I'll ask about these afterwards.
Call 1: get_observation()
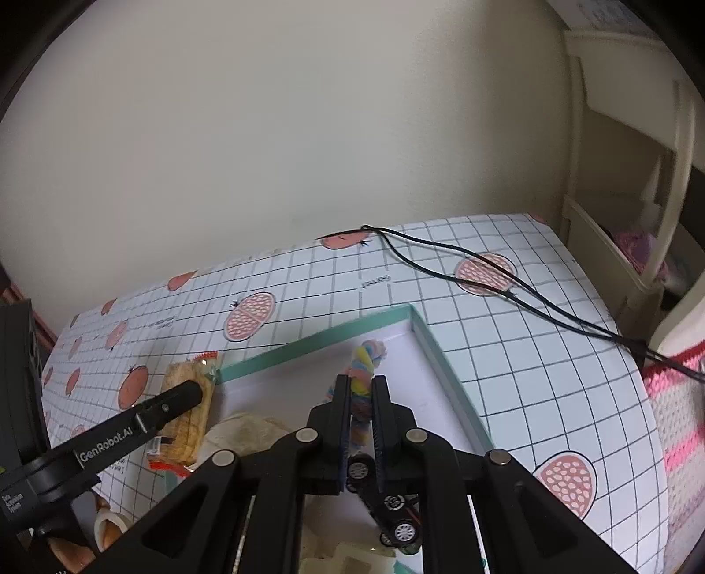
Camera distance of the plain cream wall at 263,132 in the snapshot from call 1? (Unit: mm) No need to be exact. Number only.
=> 284
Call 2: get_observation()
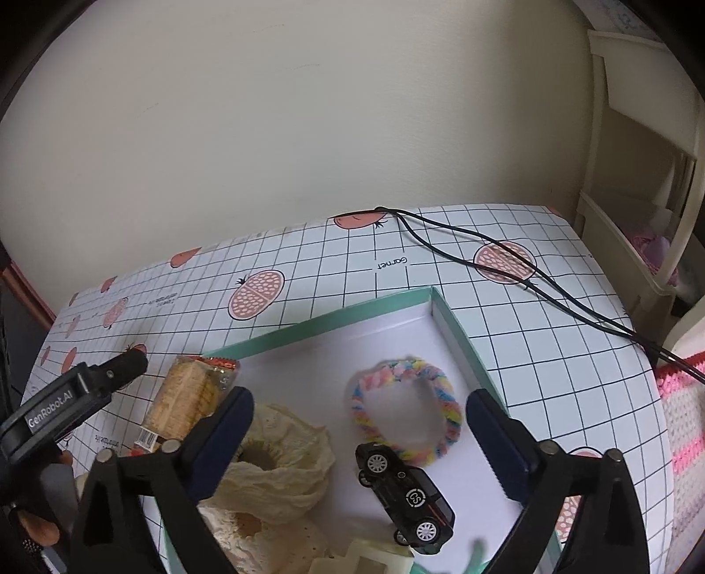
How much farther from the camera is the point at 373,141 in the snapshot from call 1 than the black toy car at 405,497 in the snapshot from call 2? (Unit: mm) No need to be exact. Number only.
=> 191
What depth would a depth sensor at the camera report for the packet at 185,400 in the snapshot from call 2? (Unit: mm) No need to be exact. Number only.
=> 152
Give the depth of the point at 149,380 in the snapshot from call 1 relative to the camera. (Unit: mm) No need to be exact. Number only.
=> 258
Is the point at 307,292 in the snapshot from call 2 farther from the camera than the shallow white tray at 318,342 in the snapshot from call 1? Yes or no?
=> yes
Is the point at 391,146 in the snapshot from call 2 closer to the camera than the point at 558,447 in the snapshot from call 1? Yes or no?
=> no
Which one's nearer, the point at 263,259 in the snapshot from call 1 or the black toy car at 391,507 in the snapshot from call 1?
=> black toy car at 391,507 in the snapshot from call 1
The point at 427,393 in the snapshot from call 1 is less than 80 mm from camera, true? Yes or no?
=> no
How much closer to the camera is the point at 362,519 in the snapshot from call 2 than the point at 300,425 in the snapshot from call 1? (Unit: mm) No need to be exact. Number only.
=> 63
